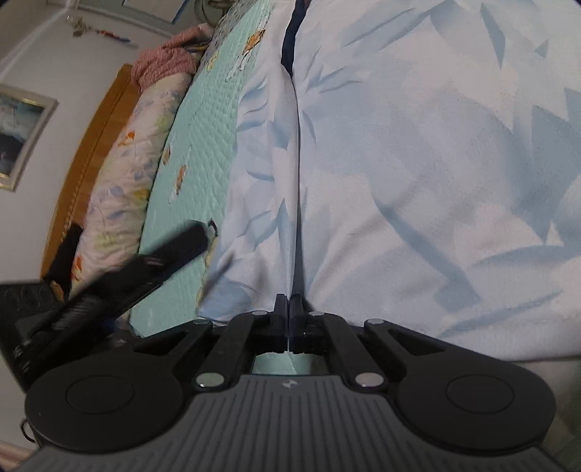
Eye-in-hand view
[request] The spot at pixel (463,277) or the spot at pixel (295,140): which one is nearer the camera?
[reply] Depth-wise, of the spot at pixel (463,277) and the spot at pixel (295,140), the nearer is the spot at pixel (463,277).
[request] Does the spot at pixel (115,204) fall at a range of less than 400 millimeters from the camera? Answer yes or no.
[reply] no
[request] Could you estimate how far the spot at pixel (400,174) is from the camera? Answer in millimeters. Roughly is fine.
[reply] Judging by eye, the spot at pixel (400,174) is 138 millimeters from the camera.
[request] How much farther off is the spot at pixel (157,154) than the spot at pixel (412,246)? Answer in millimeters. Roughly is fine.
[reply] The depth of the spot at pixel (157,154) exceeds that of the spot at pixel (412,246) by 847 millimeters.
